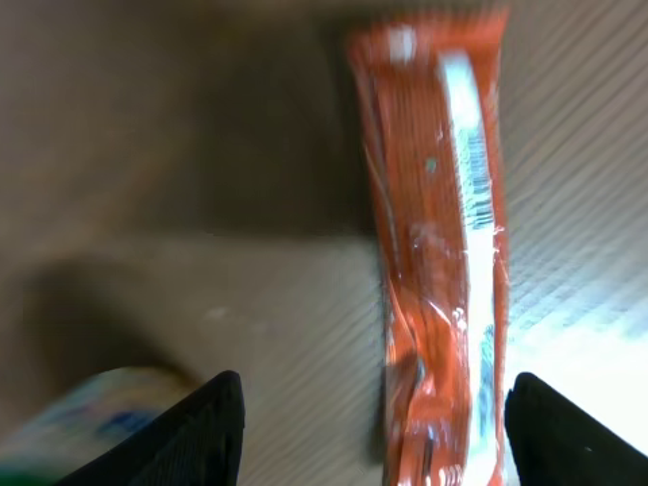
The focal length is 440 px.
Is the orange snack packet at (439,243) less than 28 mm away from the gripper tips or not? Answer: No
